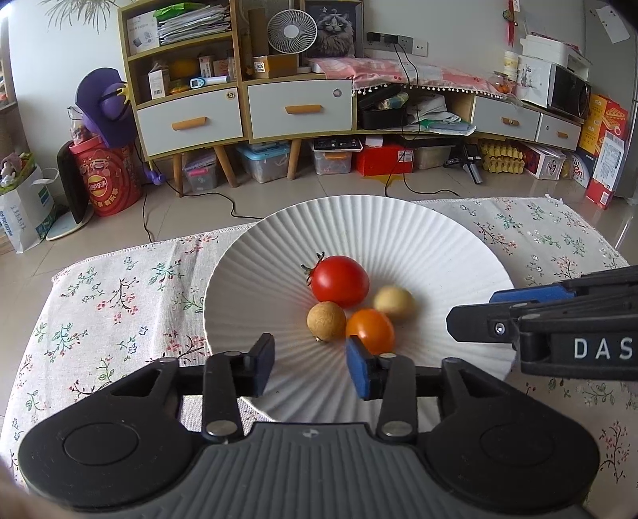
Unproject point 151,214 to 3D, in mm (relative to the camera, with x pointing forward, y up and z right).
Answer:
(999, 223, -600)

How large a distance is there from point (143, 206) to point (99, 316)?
0.992 m

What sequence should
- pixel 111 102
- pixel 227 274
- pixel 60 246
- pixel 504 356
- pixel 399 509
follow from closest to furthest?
pixel 399 509, pixel 504 356, pixel 227 274, pixel 111 102, pixel 60 246

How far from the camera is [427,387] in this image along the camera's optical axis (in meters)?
0.091

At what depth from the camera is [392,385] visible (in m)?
0.080

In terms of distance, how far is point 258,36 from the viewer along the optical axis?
0.808 m

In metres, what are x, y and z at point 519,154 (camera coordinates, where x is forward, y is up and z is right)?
(1.179, 0.621, 1.098)

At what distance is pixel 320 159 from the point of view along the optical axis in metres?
1.103

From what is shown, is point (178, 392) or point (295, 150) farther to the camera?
point (295, 150)

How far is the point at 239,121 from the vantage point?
906mm

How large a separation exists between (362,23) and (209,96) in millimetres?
729

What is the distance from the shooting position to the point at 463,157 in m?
1.111

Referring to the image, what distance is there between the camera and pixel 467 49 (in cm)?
99.7

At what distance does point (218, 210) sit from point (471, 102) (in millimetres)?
1113

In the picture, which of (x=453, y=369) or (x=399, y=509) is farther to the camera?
(x=453, y=369)

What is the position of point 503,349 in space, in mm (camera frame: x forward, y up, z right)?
(145, -45, 114)

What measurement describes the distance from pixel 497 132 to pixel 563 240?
1.102m

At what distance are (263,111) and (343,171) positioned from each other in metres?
0.409

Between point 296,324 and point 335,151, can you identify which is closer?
point 296,324

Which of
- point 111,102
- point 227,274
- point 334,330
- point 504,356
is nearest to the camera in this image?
point 504,356

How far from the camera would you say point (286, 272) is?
0.229m

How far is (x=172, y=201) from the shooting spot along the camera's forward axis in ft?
3.457

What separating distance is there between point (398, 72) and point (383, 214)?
96.8 cm
